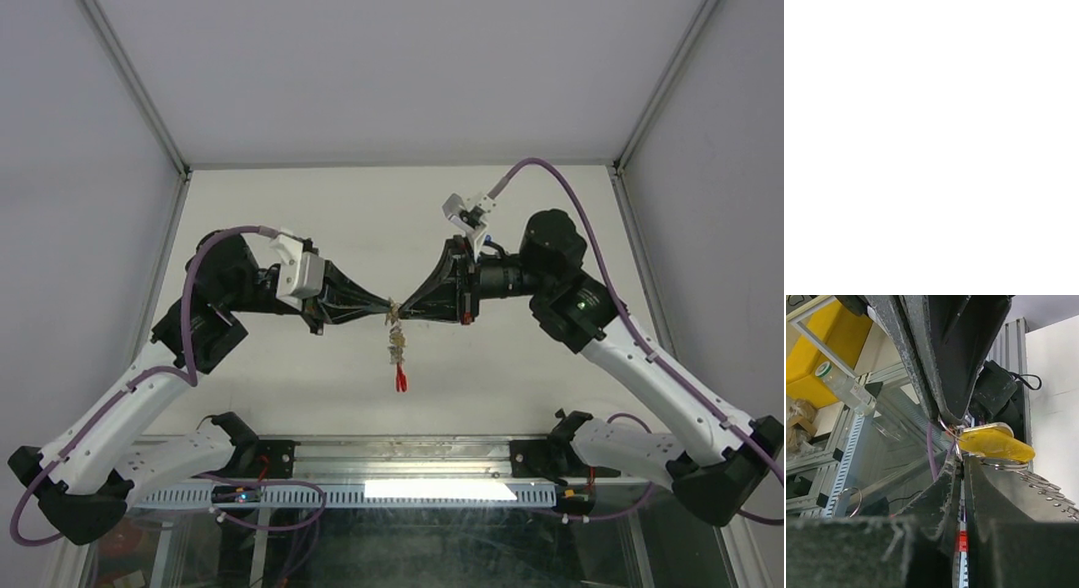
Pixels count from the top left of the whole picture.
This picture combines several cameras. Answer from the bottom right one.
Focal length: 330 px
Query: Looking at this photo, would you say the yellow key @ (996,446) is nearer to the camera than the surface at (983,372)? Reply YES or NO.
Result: YES
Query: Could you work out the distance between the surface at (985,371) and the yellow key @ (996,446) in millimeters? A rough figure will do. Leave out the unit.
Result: 368
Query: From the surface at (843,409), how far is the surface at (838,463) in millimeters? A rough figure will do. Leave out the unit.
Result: 208
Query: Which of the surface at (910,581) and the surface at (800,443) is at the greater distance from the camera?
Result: surface at (800,443)
